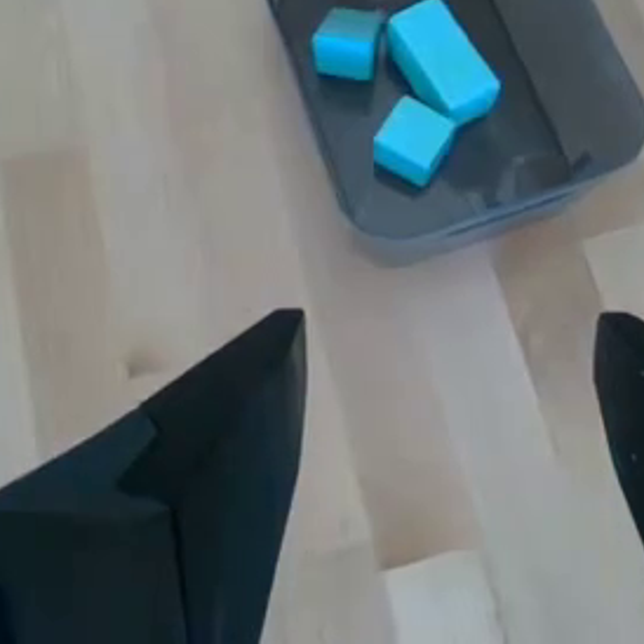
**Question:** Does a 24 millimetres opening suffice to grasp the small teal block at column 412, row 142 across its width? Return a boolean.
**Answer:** False

